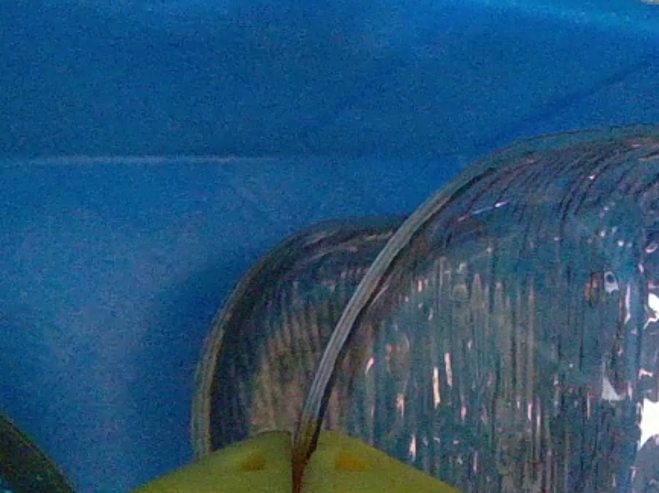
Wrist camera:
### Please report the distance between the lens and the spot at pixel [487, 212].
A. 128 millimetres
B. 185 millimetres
A.

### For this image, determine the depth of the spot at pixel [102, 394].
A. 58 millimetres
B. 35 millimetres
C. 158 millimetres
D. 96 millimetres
C.

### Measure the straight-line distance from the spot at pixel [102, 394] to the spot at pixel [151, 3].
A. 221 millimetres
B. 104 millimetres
B.

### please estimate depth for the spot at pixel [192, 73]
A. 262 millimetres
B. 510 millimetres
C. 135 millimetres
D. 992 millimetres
C.

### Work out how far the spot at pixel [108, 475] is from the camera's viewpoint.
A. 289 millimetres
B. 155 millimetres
B.

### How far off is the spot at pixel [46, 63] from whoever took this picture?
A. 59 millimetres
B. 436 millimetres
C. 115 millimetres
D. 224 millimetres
C.

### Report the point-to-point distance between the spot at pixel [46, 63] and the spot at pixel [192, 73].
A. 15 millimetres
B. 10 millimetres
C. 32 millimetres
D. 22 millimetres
C.

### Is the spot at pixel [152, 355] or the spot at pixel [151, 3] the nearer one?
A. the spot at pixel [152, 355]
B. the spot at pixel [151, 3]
B.

